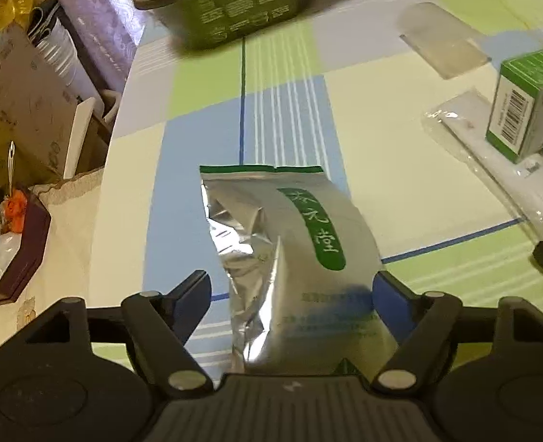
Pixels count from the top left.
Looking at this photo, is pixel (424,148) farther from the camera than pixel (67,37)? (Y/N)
N.
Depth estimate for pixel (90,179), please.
In this image, the depth of pixel (90,179) is roughly 75.5 centimetres.
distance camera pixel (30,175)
Looking through the camera, pixel (30,175) is about 80.8 centimetres away.
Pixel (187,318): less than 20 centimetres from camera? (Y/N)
Y.
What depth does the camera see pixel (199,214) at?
Relative to the camera, pixel (199,214) sits at a depth of 24.8 centimetres.
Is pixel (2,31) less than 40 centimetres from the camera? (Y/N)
N.
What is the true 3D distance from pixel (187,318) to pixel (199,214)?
Pixel (187,318) and pixel (199,214) are 13.8 centimetres apart.
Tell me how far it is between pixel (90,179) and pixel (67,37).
The distance of pixel (90,179) from pixel (67,37) is about 67.9 centimetres.
